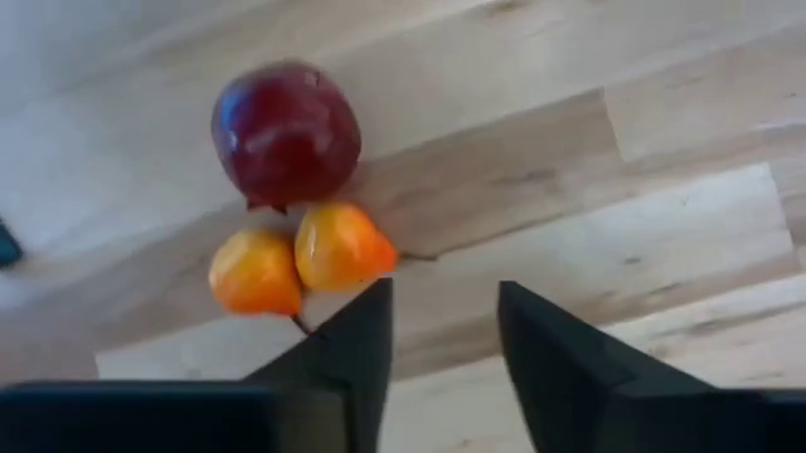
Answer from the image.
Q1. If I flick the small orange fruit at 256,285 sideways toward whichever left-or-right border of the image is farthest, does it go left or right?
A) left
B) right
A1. B

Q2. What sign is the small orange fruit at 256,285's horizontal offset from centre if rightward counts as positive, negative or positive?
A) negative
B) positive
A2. A

